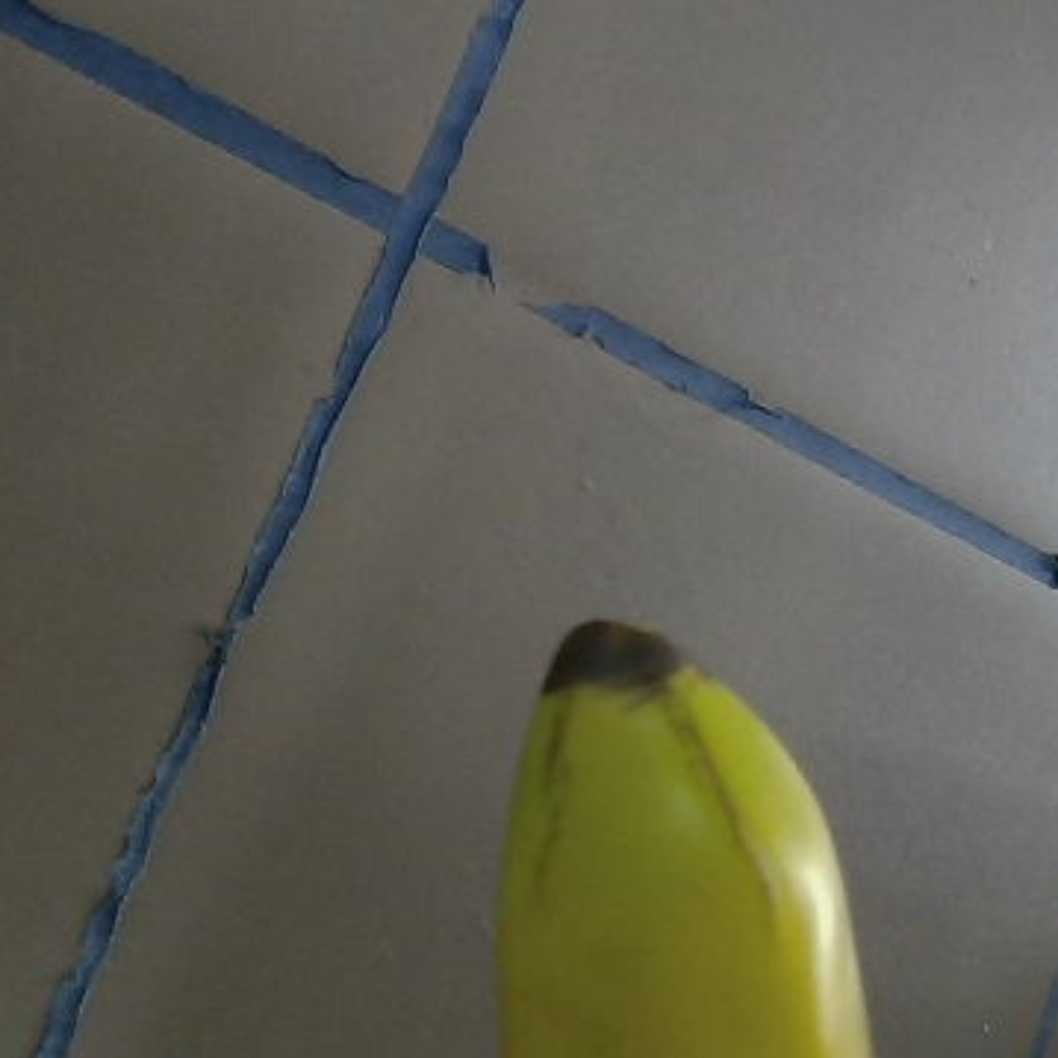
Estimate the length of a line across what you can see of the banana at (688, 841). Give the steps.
Real span ≈ 3.6 cm
Endpoints: (508, 841), (829, 841)
Span in pixels = 829 - 508 = 321 px
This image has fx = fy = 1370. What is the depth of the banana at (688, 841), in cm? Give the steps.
Distance from the camera = focal length × real span / span in pixels = 1370 × 3.6 / 321 = 15.4 cm
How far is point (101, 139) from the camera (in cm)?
29.5
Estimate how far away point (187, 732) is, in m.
0.322
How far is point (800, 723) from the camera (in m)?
0.441
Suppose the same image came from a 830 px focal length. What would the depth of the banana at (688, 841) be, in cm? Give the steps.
Distance from the camera = focal length × real span / span in pixels = 830 × 3.6 / 321 = 9.3 cm
